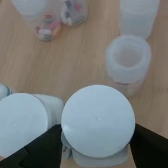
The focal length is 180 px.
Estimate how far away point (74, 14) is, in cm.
20.3
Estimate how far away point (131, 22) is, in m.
0.161
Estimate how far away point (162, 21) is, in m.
0.344
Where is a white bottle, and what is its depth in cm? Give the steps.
Location: (98, 122)
Opposite edges: (61, 121), (135, 121)
Size in the image = 135 - 61 = 74 px
Real size ≈ 4.1 cm
Depth = focal length * real size / size in the image = 180 * 4.1 / 74 = 10.0 cm
